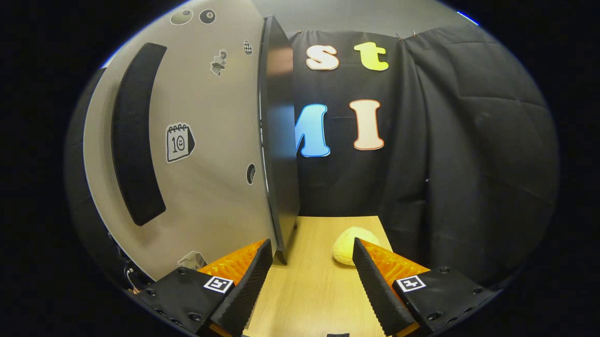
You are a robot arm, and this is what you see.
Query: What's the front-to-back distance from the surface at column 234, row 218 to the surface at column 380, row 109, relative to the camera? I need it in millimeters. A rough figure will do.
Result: About 480 mm.
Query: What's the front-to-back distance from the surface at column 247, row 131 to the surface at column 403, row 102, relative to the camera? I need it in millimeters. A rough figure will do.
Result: About 388 mm.
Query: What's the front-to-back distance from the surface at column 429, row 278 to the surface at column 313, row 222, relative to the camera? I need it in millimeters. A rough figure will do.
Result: About 720 mm.
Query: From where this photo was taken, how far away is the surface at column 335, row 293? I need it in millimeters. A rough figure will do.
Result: About 315 mm.
